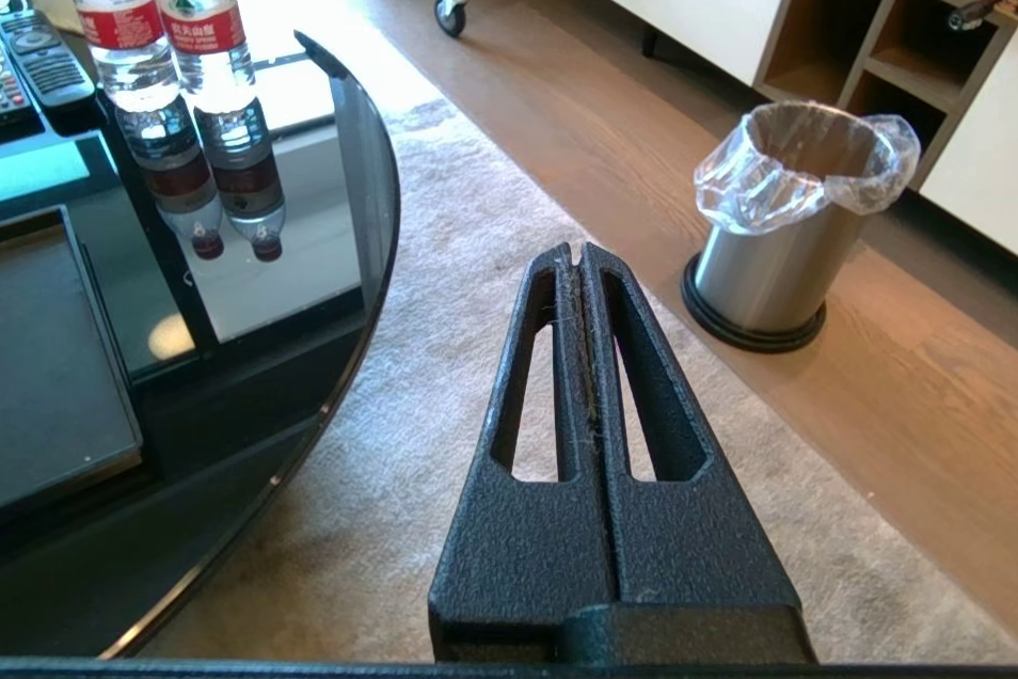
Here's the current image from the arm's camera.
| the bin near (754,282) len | 36.1 centimeters |
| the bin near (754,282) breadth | 22.9 centimeters |
